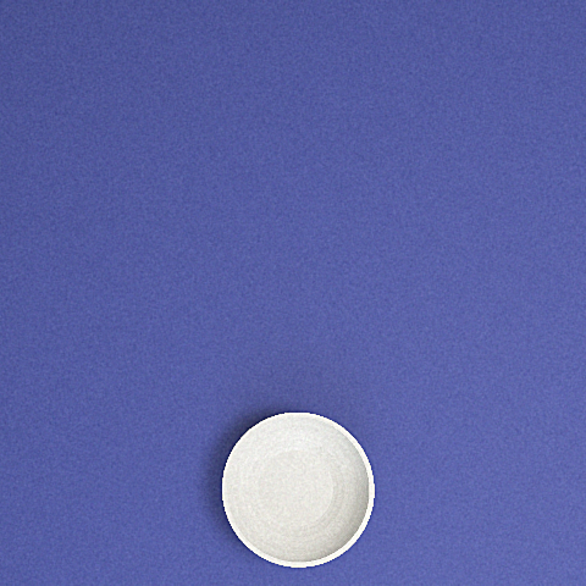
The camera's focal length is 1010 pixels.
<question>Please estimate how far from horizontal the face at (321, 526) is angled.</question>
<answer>about 33 degrees</answer>
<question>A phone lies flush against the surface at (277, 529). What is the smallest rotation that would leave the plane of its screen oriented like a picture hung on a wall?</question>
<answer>about 58 degrees</answer>
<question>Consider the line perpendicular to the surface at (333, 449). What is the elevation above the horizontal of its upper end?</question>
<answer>about 51 degrees</answer>
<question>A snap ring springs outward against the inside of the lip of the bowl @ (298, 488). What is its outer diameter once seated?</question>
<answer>about 9 cm</answer>
